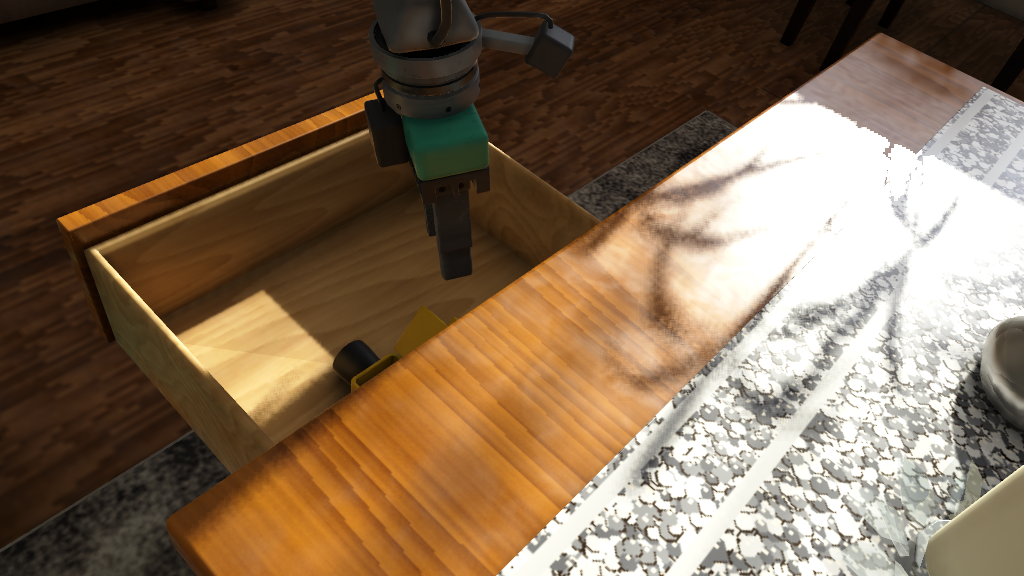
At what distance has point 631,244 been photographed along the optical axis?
0.573 m

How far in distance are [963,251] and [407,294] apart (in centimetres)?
50.2

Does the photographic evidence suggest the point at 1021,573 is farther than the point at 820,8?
No

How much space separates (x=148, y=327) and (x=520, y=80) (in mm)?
1183

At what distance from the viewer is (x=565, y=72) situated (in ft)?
5.404

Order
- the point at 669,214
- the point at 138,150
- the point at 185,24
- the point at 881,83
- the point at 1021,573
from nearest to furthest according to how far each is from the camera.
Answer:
the point at 1021,573 < the point at 669,214 < the point at 881,83 < the point at 138,150 < the point at 185,24

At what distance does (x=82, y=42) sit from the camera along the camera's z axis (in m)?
1.435

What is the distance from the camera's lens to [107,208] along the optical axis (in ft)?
1.912

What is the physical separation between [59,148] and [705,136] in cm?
119.9

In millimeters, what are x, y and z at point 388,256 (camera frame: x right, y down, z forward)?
(-129, -33, 774)

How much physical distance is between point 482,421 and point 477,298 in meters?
0.320

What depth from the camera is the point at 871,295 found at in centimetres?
57.2

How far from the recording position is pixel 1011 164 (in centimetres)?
74.2

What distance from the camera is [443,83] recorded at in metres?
0.456

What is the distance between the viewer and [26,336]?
3.193ft

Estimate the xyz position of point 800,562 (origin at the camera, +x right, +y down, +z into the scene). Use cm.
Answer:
(15.9, 15.2, 41.0)

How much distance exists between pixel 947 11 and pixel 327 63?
188.4 centimetres

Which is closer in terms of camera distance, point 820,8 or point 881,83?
point 881,83

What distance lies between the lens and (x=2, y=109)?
4.157ft

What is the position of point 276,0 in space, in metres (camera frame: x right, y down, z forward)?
(-0.526, -0.643, 1.659)

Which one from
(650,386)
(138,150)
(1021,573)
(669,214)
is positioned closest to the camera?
(1021,573)

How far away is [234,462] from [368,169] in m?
0.335

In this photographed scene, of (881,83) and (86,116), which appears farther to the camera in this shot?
(86,116)
